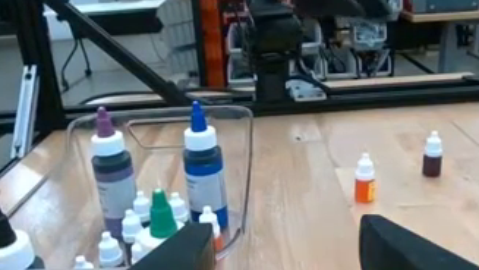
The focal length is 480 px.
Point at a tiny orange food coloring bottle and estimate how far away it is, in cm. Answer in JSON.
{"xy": [365, 181], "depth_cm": 46.5}
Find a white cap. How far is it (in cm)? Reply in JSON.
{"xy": [112, 254], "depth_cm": 33.5}
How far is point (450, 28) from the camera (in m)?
2.286
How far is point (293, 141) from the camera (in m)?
0.635
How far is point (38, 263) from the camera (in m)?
0.268
